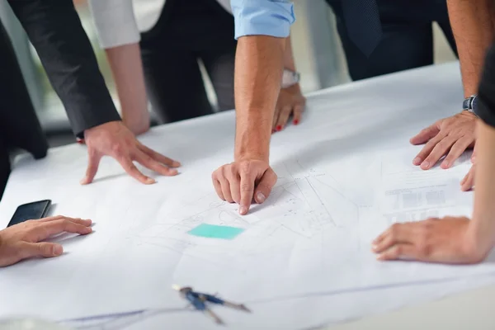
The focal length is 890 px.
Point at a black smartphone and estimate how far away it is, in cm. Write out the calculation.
Location: (30, 212)
Opposite edges: (8, 223), (50, 203)
Size in the image = √((50 − 8)² + (223 − 203)²) = 47 px
True size ≈ 8.0 cm
Depth = focal length × true size ÷ size in the image = 890 × 8.0 ÷ 47 = 151.5 cm
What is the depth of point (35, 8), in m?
1.72
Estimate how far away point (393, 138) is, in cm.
158.7
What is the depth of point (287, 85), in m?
1.91
